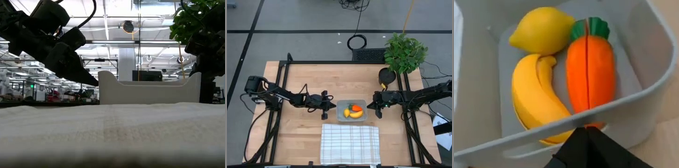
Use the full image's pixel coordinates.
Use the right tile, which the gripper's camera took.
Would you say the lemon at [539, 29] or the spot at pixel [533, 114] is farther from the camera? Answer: The lemon at [539, 29]
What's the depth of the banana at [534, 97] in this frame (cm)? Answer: 16.2cm
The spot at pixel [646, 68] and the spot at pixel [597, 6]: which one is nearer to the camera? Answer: The spot at pixel [646, 68]
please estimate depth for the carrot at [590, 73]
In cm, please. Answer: 15.6cm
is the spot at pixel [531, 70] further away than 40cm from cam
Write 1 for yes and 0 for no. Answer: 0
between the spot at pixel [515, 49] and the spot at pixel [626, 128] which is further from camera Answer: The spot at pixel [515, 49]
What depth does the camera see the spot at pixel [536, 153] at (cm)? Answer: 12.6cm
